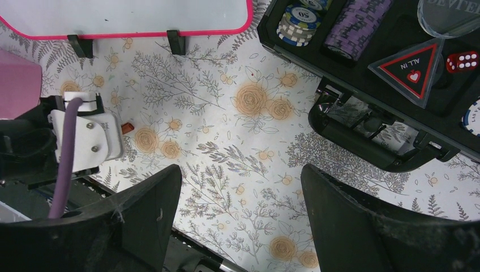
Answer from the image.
For someone standing in front of the camera and facing it, is the red die seen at (462, 62) to their left or right?
Options: left | right
=> left
If this photo were flipped vertically, would the red die seen at (462, 62) appear on the right or left side of the gripper?
Options: right | left
=> right
